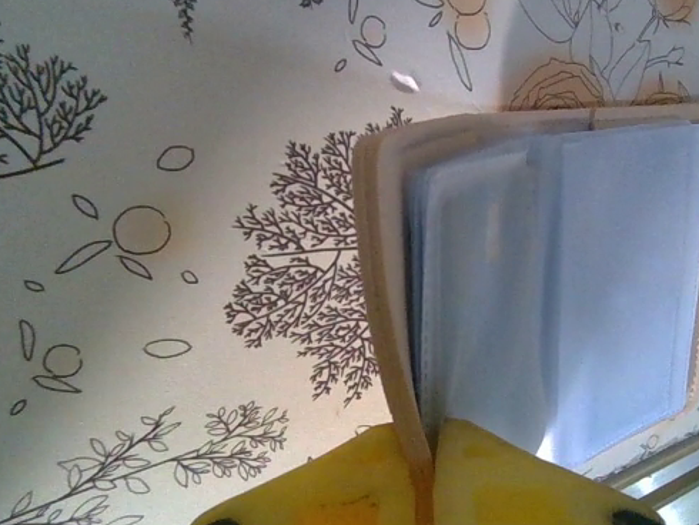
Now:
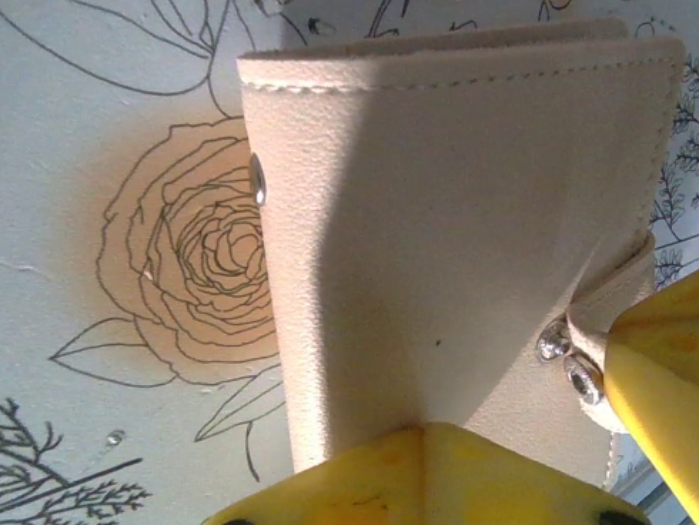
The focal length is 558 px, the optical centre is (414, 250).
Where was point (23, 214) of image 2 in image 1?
[487, 81]
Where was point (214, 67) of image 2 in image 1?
[574, 35]
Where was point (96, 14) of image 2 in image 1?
out of view
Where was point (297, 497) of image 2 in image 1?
on the gripper
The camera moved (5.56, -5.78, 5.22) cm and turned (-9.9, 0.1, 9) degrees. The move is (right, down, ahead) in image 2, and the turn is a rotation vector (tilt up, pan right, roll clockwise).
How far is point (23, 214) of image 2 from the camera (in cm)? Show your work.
Same point in image 1: (487, 81)
Lens distortion: small
Corrected for the turn = (487, 81) rotated by (9.9, -0.1, -9) degrees = (454, -41)
Disparity in x = 454 - 23 = 431 px
Pixels from centre = 454 - 414 = 40 px
Depth = (focal length * move right - pixels from centre * move ahead) / disparity = (558 * 5.56 - 40 * 5.22) / 431 = (3102.48 - 208.8) / 431 = 2893.68 / 431 = 6.7 cm
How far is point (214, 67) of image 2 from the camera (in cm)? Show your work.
Same point in image 1: (574, 35)
Lens distortion: small
Corrected for the turn = (574, 35) rotated by (9.9, -0.1, -9) degrees = (541, -110)
Disparity in x = 541 - 214 = 327 px
Pixels from centre = 541 - 414 = 127 px
Depth = (focal length * move right - pixels from centre * move ahead) / disparity = (558 * 5.56 - 127 * 5.22) / 327 = (3102.48 - 662.94) / 327 = 2439.54 / 327 = 7.5 cm
